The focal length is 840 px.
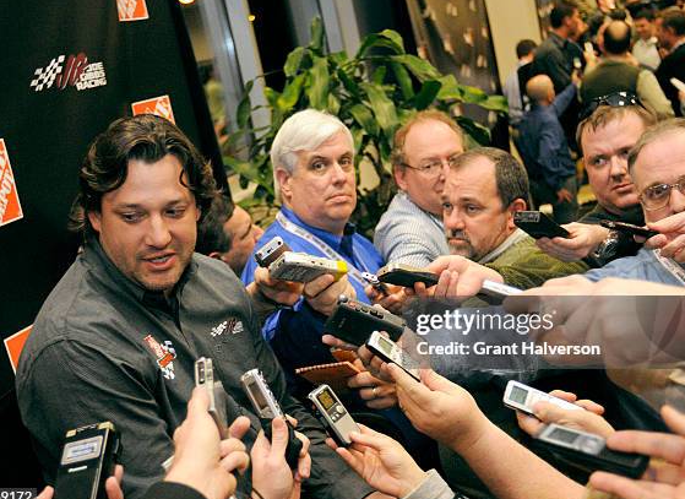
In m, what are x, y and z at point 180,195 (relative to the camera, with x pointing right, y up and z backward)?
(-0.38, 0.13, -1.97)

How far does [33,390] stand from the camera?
1.72 meters

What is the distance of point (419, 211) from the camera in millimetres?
3363

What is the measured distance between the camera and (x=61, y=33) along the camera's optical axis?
2.68m

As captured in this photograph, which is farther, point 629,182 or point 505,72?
point 505,72

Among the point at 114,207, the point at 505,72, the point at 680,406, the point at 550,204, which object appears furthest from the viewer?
the point at 505,72

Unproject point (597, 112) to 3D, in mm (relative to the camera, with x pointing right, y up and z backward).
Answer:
(848, 457, -2789)

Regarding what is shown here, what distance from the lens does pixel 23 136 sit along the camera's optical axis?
8.14ft

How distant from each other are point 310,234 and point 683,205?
4.76 feet

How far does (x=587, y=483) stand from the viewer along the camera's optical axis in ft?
3.88

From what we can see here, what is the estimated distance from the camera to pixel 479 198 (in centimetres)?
233

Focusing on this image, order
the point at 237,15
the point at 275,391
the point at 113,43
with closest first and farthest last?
1. the point at 275,391
2. the point at 113,43
3. the point at 237,15

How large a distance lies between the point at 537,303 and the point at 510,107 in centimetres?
662

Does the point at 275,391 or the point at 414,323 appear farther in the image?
the point at 275,391

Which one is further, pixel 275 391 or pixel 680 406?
pixel 275 391

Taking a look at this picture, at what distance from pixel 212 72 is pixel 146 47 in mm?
2364

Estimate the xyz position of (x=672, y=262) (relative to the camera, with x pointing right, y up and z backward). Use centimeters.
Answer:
(50, -2, -127)

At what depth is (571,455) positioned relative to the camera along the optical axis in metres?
1.03

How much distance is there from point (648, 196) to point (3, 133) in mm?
1749

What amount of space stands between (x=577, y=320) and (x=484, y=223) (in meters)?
1.03

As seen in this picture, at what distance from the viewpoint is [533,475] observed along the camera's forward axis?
1433mm

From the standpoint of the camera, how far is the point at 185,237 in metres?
2.01

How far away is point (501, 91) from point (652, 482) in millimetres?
8198
